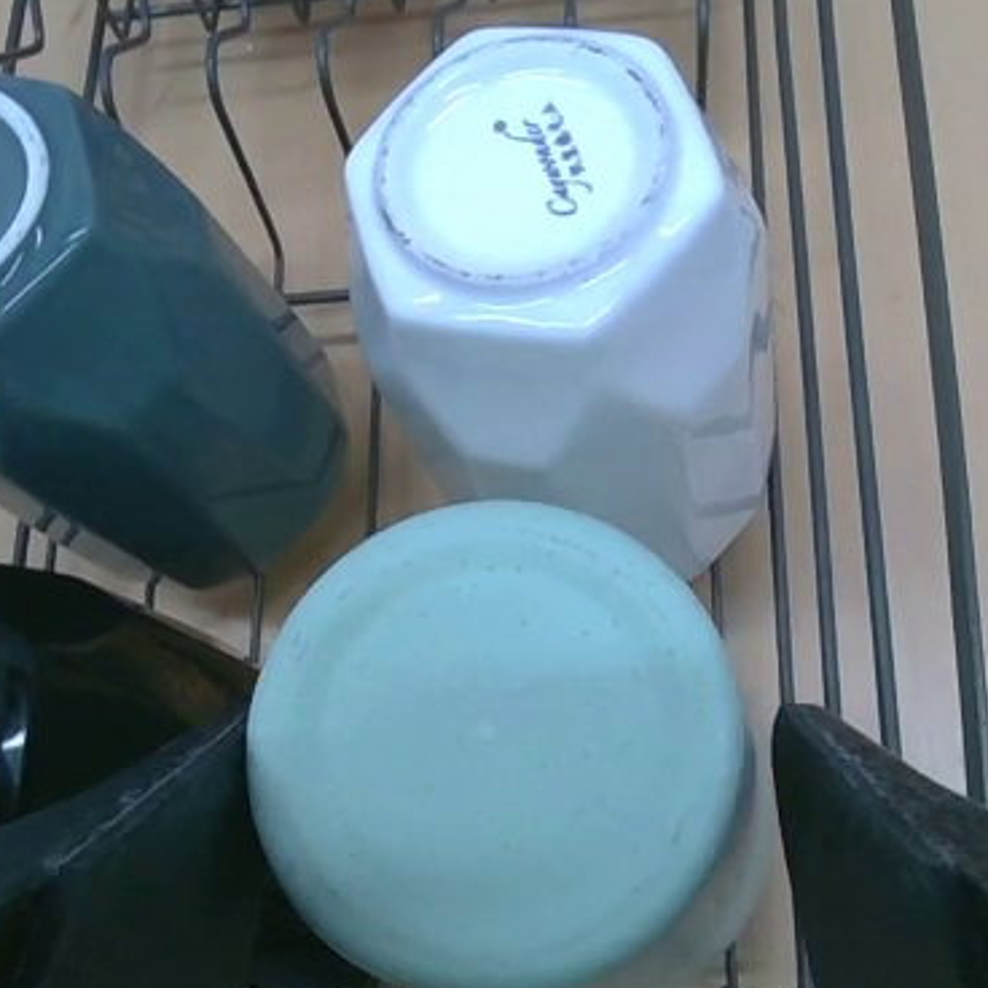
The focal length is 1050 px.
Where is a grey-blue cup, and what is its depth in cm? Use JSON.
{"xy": [12, 280], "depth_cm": 17.3}
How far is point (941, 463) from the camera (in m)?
0.28
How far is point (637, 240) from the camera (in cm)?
15.6
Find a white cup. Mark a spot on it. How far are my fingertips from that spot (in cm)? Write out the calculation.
Where the fingertips would meet: at (529, 726), depth ~ 14.9 cm
White cup: at (559, 234), depth ~ 15.6 cm
Forward = object depth - fingertip depth = 15.6 - 14.9 = 0.7 cm
Right of the fingertips ~ 0.4 cm
Down from the fingertips ~ -7.2 cm
Total distance = sqrt(forward**2 + right**2 + down**2) = sqrt(0.7**2 + 0.4**2 + (-7.2)**2) = 7.2 cm
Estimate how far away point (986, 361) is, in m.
0.29
